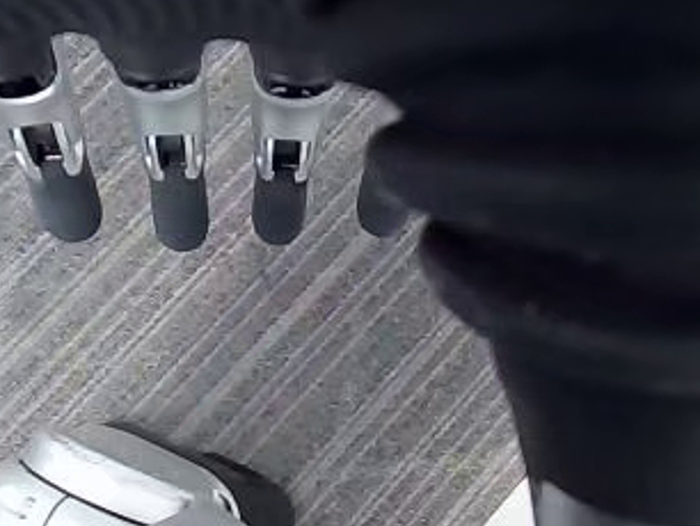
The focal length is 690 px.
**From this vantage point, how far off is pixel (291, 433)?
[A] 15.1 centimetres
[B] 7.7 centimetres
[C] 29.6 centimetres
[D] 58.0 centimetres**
[D] 58.0 centimetres

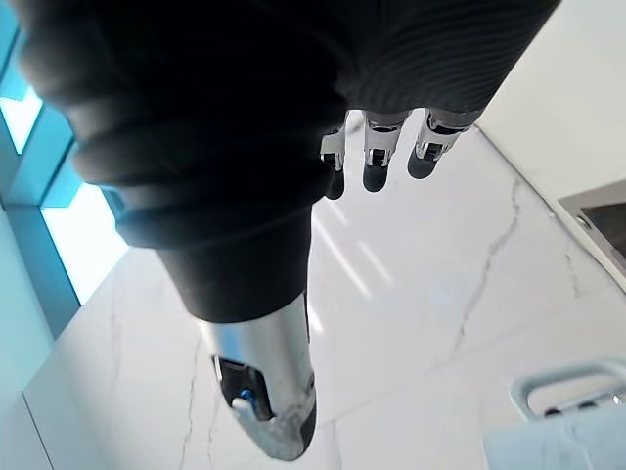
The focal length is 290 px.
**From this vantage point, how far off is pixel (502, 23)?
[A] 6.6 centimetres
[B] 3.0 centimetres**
[A] 6.6 centimetres

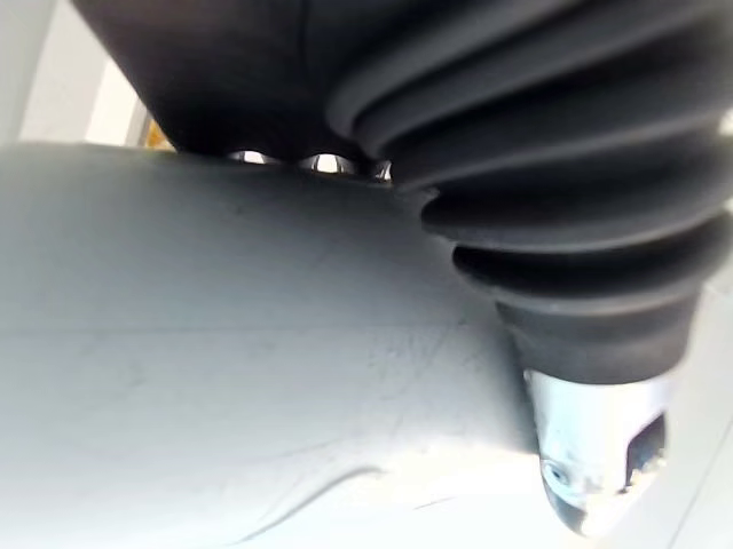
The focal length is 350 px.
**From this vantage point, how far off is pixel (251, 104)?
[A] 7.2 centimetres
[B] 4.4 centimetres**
[A] 7.2 centimetres

